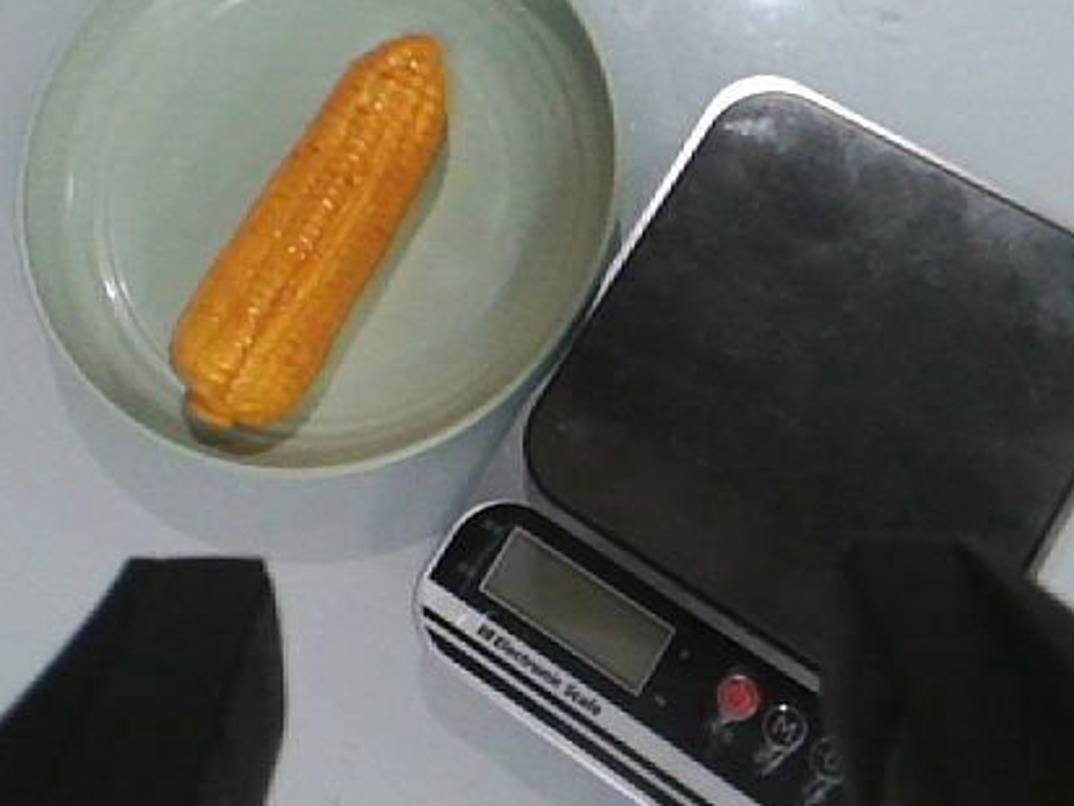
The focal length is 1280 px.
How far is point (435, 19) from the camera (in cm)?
43.4
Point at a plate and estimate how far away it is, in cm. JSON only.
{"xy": [204, 63], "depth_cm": 44.4}
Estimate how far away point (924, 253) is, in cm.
36.4
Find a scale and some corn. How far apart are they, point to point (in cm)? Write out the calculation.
Scale: at (833, 347), depth: about 36.1 cm
Corn: at (261, 321), depth: about 37.9 cm
Gap in the image plane: about 16.5 cm
Depth gap = 37.9 - 36.1 = 1.8 cm
Total distance = sqrt(gap in the image plane^2 + depth gap^2) = sqrt(16.5^2 + 1.8^2) = 16.6 cm
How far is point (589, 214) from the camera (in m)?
0.399
